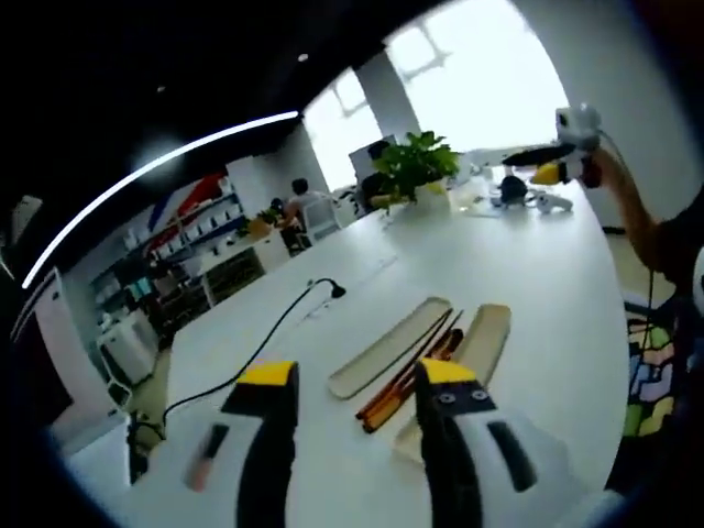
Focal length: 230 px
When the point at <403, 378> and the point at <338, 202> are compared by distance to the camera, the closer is the point at <403, 378>.
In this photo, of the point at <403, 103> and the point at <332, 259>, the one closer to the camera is the point at <332, 259>.
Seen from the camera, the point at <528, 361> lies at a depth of 0.20 meters.
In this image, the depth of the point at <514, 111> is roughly 1.47 meters.
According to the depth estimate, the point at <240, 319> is 0.63 meters from the camera.
